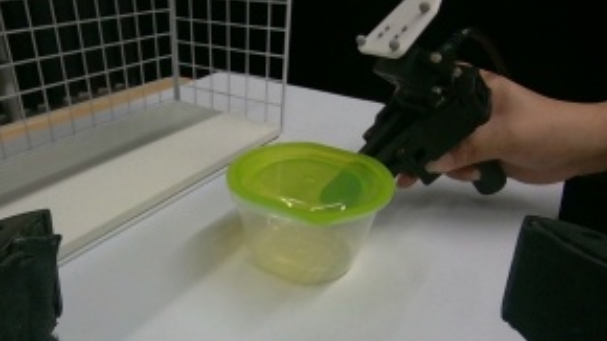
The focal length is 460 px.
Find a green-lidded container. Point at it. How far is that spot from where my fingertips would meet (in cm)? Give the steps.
Where the fingertips would meet: pixel (277, 243), depth: about 11.4 cm
Green-lidded container: pixel (310, 189), depth: about 33.0 cm
Ahead = object depth - fingertip depth = 33.0 - 11.4 = 21.6 cm
Right of the fingertips: about 4.3 cm
Down from the fingertips: about -2.5 cm
Distance = sqrt(ahead^2 + right^2 + down^2) = sqrt(21.6^2 + 4.3^2 + (-2.5)^2) = 22.2 cm
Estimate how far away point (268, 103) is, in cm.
59.9
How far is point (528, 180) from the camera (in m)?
0.36
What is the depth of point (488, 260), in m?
0.32
